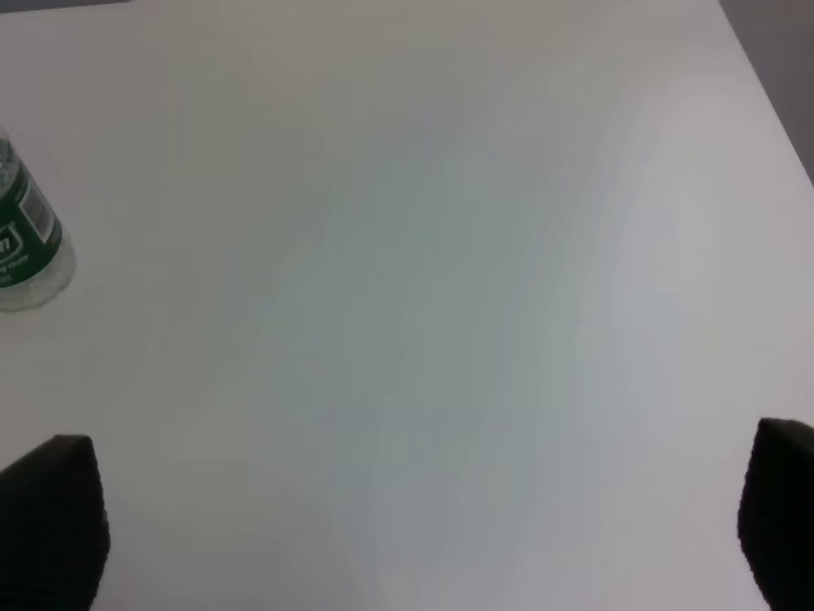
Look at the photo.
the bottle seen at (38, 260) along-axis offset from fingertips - 28.5cm
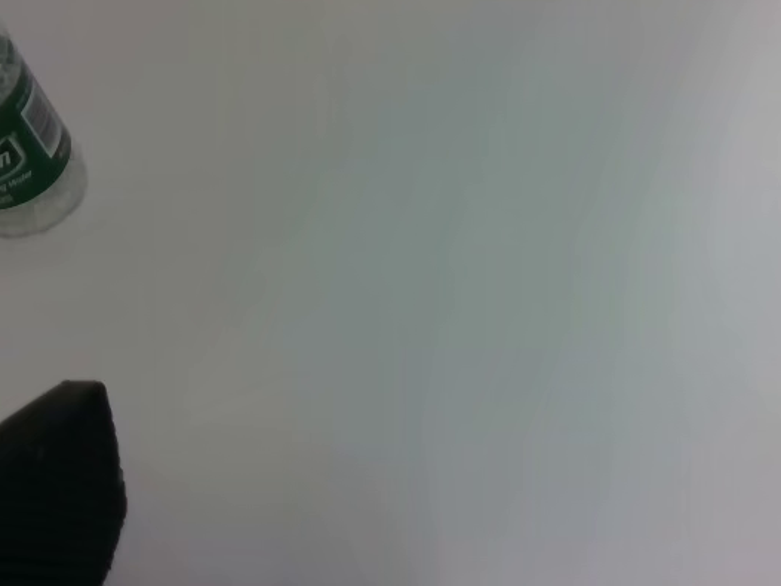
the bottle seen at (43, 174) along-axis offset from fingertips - 28.4cm
